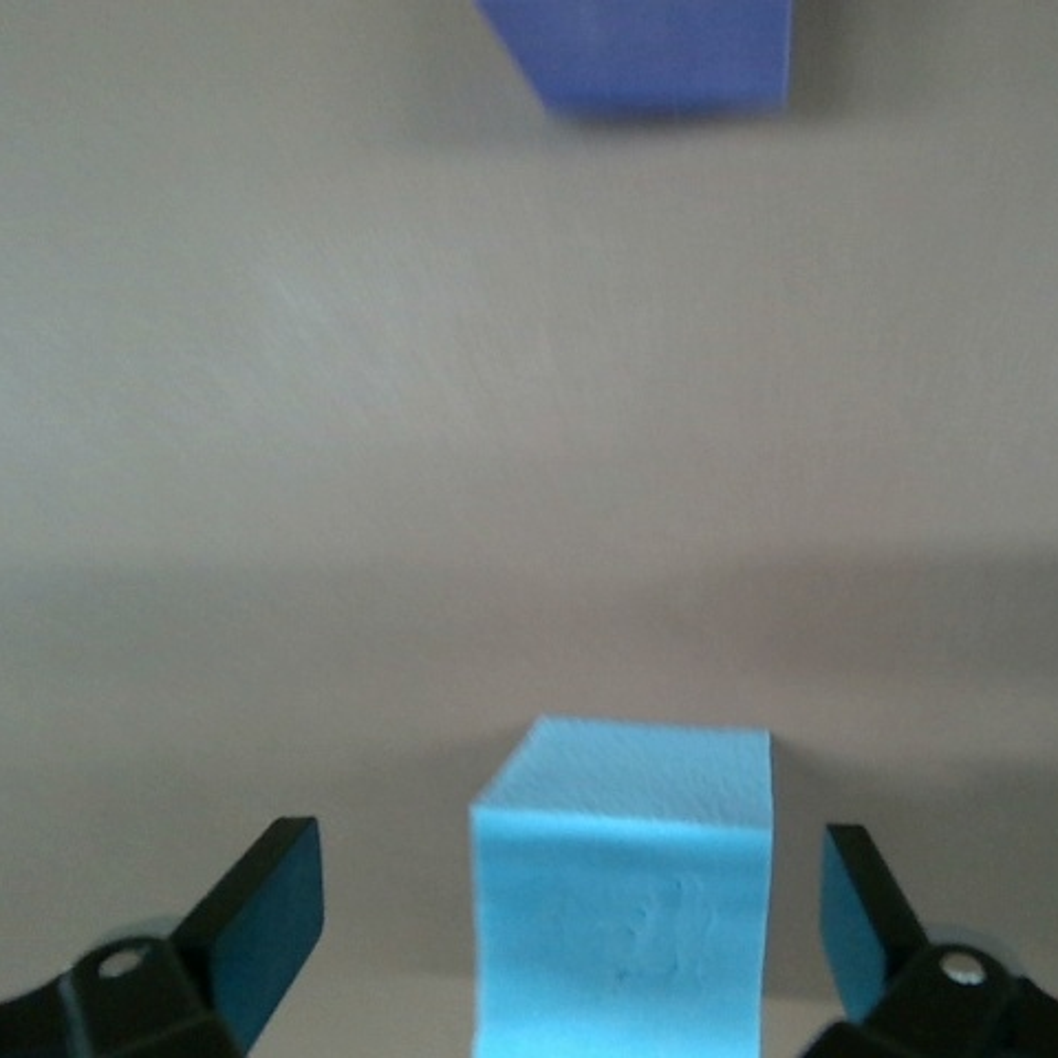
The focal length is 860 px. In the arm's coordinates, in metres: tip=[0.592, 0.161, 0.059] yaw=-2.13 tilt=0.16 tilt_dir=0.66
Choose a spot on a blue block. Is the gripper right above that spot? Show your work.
Blue block: pixel (620, 882)
Going straight down, the gripper lands at: (582, 837)
Error right in the image ≈ 0.007 m
Error up in the image ≈ -0.010 m
Image right, in the arm's axes = (cos(yaw), sin(yaw)) = (cos(-2.13), sin(-2.13)) = (-0.531, -0.848)
Image up, in the arm's axes = (-sin(yaw), cos(yaw)) = (0.848, -0.531)
Move = error right · image right + error up · image up = 0.007 · (-0.531, -0.848) + (-0.010) · (0.848, -0.531) = (-0.012, -0.001) m
Target = tip + move = (0.592, 0.161) + (-0.012, -0.001) = (0.580, 0.160) m
Length of the move = √((-0.012)² + (-0.001)²) = 0.012 m
Lined up (within 0.02 m)? 0.012 < 0.02, so yes
